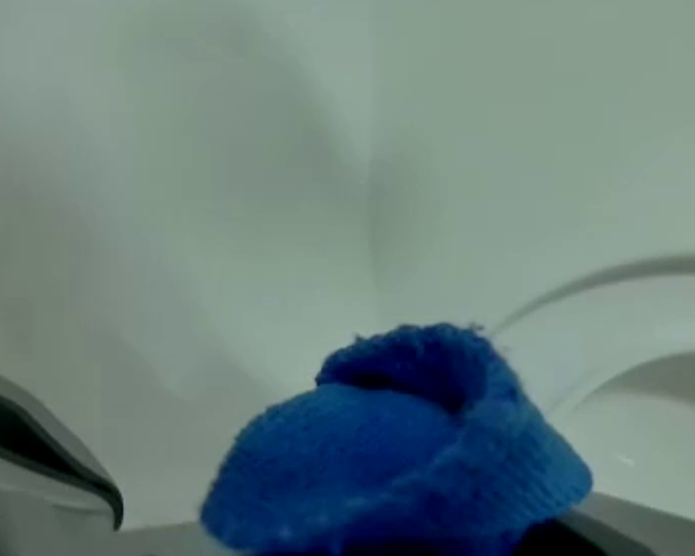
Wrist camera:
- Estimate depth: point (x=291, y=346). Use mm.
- 577 mm.
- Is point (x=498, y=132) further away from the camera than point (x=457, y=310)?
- No.
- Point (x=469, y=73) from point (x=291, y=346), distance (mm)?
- 552 mm.
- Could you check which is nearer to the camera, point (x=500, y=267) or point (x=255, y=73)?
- Point (x=500, y=267).
